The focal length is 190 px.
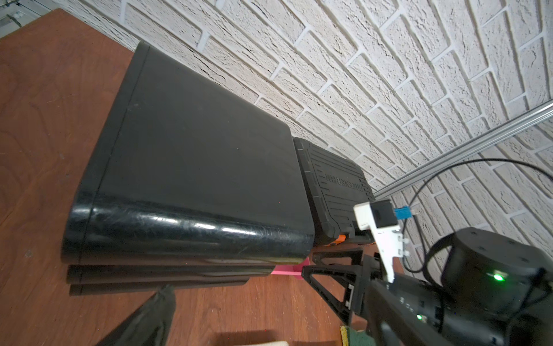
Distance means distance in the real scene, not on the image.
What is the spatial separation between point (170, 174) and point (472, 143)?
96.4 cm

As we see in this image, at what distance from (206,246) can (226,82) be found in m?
0.450

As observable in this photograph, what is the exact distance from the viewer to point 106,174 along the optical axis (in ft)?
0.387

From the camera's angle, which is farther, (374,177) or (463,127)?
(374,177)

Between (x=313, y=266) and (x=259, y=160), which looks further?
(x=313, y=266)

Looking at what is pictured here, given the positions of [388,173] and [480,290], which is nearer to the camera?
[480,290]

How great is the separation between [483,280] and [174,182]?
0.290 meters

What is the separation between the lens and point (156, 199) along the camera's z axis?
12.9 cm

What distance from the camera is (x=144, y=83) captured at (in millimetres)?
166

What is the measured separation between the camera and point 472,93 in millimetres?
556

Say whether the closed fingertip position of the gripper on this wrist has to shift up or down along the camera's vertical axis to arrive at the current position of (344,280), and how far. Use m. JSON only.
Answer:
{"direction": "down", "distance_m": 0.083}

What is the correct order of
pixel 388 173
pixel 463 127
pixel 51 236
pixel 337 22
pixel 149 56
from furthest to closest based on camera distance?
pixel 388 173
pixel 463 127
pixel 337 22
pixel 51 236
pixel 149 56

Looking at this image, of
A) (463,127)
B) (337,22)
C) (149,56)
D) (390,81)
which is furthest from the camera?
(463,127)

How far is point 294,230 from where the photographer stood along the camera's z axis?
0.198m

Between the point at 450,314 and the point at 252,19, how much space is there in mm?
540

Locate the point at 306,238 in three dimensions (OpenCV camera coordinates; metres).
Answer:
(0.036, 0.060, 0.206)

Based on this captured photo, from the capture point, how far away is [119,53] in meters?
0.385

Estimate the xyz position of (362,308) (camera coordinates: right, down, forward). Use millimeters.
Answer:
(109, 148, 236)

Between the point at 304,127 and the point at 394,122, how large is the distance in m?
0.290

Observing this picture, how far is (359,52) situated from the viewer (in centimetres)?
46.3

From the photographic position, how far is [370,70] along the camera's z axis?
0.497 meters

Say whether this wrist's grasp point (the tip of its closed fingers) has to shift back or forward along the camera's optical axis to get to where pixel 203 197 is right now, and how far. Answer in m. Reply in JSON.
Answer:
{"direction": "forward", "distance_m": 0.056}

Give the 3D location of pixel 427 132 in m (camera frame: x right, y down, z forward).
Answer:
(0.532, -0.147, 0.663)

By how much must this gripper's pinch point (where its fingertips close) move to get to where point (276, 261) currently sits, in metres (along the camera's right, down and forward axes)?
(0.004, 0.029, 0.102)

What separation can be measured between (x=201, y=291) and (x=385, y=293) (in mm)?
268

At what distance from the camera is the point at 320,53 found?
18.12 inches

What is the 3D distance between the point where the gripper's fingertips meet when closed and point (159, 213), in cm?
8.6
